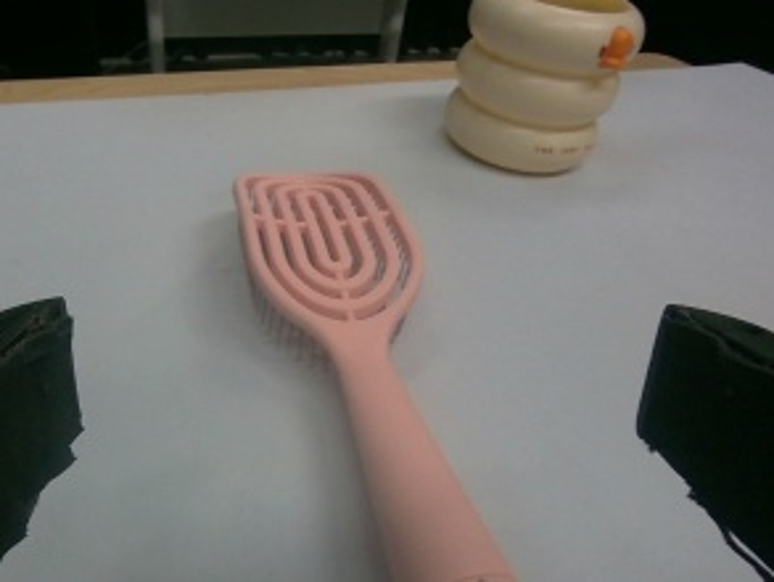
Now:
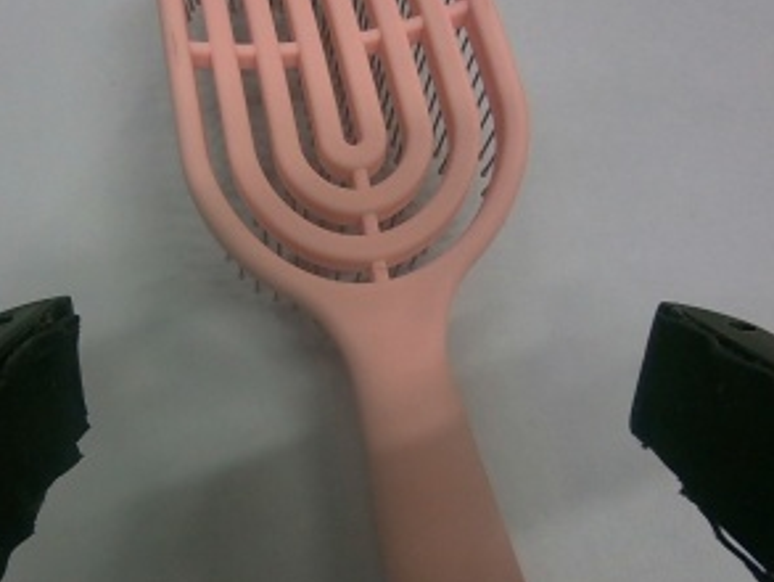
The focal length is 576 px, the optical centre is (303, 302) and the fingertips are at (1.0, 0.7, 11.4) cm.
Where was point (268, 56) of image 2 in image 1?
[291, 226]
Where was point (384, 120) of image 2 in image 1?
[350, 252]
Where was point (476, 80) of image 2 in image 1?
[396, 243]
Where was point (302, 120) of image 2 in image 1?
[309, 252]
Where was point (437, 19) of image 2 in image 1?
[375, 216]
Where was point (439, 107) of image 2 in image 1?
[378, 252]
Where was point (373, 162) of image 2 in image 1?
[345, 270]
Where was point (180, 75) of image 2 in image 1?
[249, 226]
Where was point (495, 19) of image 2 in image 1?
[403, 217]
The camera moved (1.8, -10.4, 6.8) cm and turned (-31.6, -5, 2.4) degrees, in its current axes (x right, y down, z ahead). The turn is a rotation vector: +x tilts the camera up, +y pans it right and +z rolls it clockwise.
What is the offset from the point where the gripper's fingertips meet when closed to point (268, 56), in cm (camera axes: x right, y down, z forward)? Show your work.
Match in image 1: (291, 226)
Lens distortion: small
With the camera's turn undone = (291, 226) rotated by (31.6, 5, -2.4) degrees = (334, -168)
Shift in y = -168 − 56 = -224 px
Pixels from centre = -168 − 302 = -470 px
Depth = (focal length × move down − pixels from centre × move ahead) ÷ shift = (576 × (-10.4) − (-470) × 6.8) ÷ (-224) = (-5990.4 − (-3196)) ÷ (-224) = -2794.4 ÷ (-224) = 12.5 cm
Right of the camera = (x − centre x) × depth ÷ focal length = (268 − 303) × 12.5 ÷ 576 = -0.8 cm
Down from the camera = (y − centre y) × depth ÷ focal length = (56 − 302) × 12.5 ÷ 576 = -5.3 cm
From the fingertips = (right, down, depth) − fingertips = (-0.8, -5.3, 12.5) − (1.0, 0.7, 11.4) = (-1.8, -6.0, 1.1) cm
Would the fingertips close on that exact spot? no
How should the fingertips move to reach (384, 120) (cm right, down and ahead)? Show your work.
Match in image 1: (350, 252)
Lens distortion: small
With the camera's turn undone = (350, 252) rotated by (31.6, 5, -2.4) degrees = (410, -133)
Shift in y = -133 − 120 = -253 px
Pixels from centre = -133 − 302 = -435 px
Depth = (focal length × move down − pixels from centre × move ahead) ÷ shift = (576 × (-10.4) − (-435) × 6.8) ÷ (-253) = (-5990.4 − (-2958)) ÷ (-253) = -3032.4 ÷ (-253) = 12.0 cm
Right of the camera = (x − centre x) × depth ÷ focal length = (384 − 303) × 12.0 ÷ 576 = 1.7 cm
Down from the camera = (y − centre y) × depth ÷ focal length = (120 − 302) × 12.0 ÷ 576 = -3.8 cm
From the fingertips = (right, down, depth) − fingertips = (1.7, -3.8, 12.0) − (1.0, 0.7, 11.4) = (0.7, -4.5, 0.6) cm
Would the fingertips close on that exact spot? no
